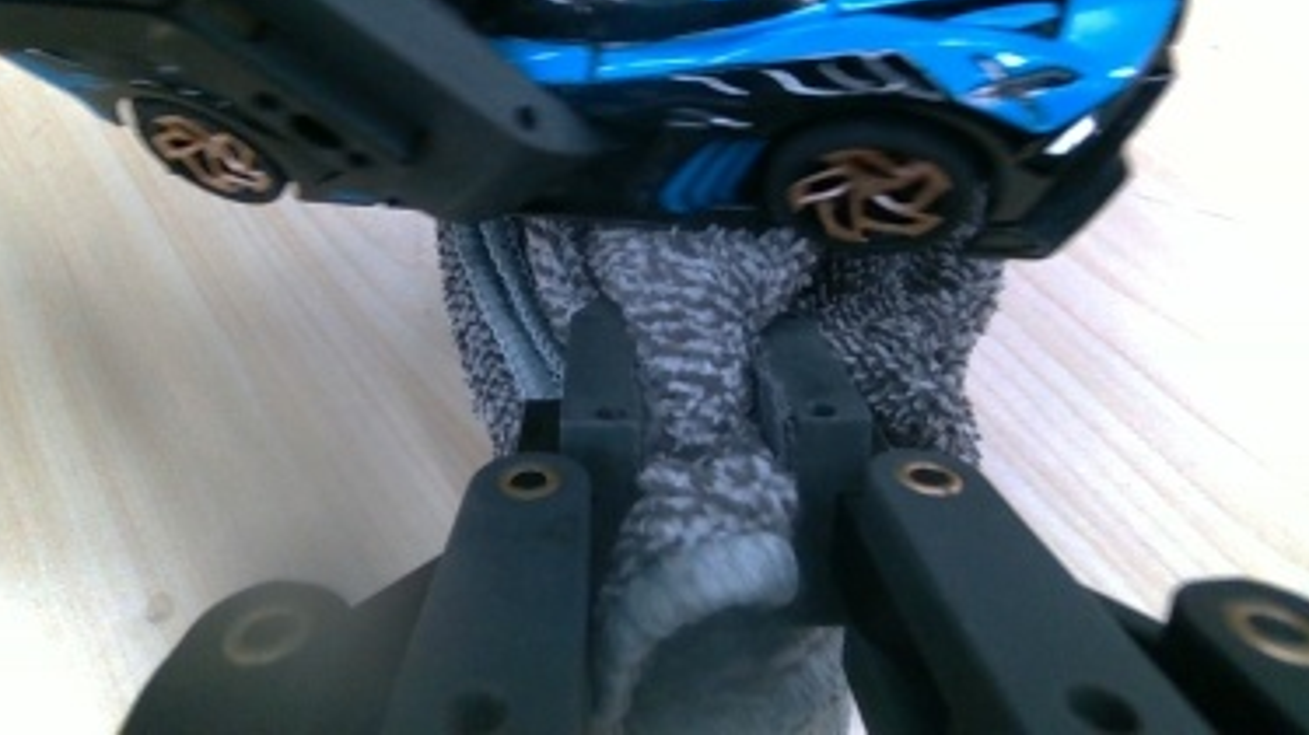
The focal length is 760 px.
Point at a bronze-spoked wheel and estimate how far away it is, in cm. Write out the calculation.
Location: (869, 180)
Endpoints: (764, 185), (971, 185)
Apparent size = 971 - 764 = 207 px
True size ≈ 2.2 cm
Distance = focal length × true size / apparent size = 760 × 2.2 / 207 = 8.1 cm
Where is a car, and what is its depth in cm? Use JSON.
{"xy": [859, 68], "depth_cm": 7.7}
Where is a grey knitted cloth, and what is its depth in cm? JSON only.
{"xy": [705, 666], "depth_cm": 7.7}
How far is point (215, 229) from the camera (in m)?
0.202
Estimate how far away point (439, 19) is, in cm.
7.4
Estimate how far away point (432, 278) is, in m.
0.193
